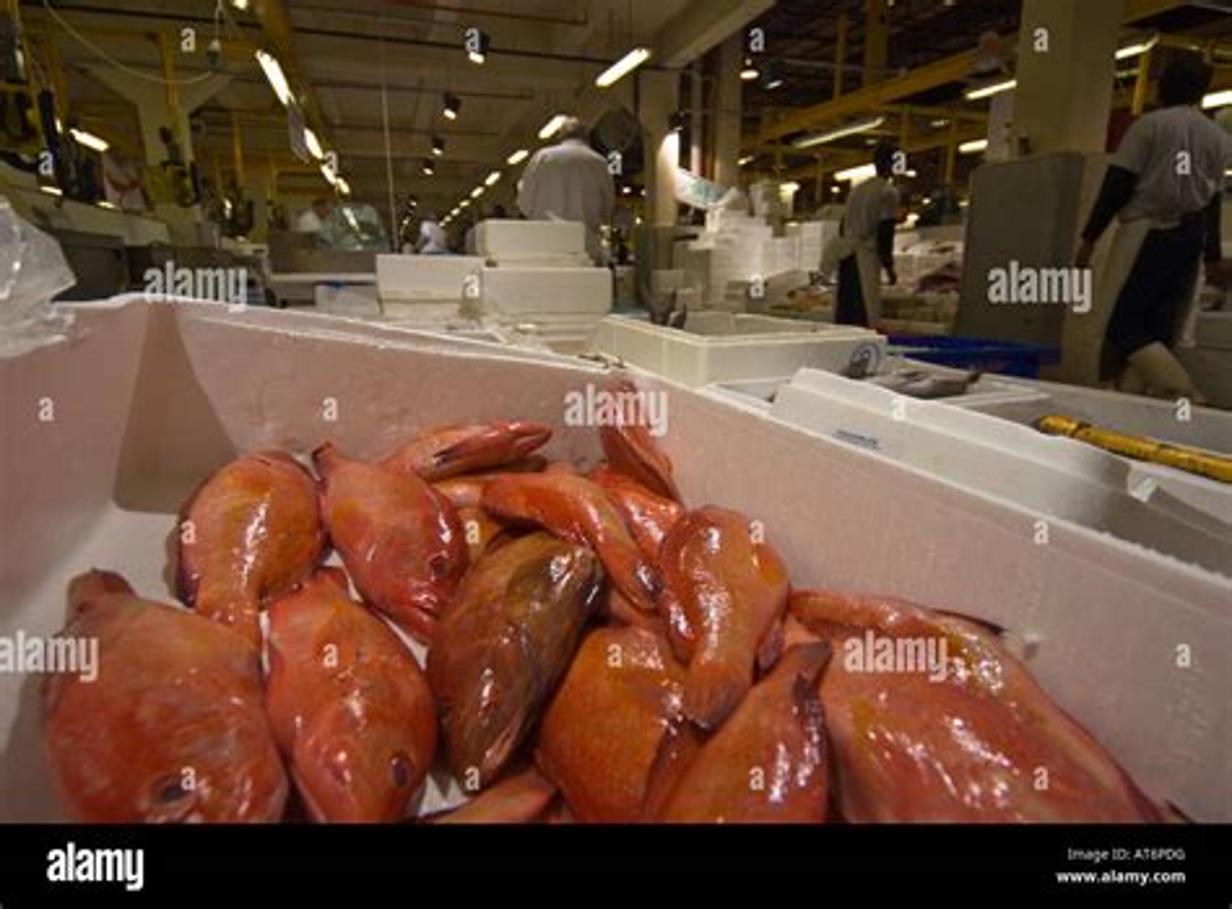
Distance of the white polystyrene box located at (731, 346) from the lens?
193.1 cm
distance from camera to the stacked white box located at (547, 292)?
329.8 cm
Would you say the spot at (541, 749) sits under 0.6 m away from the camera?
no
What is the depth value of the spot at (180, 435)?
188.6 cm
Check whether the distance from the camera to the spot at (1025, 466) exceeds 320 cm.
no
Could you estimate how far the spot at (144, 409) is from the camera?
181.9 cm
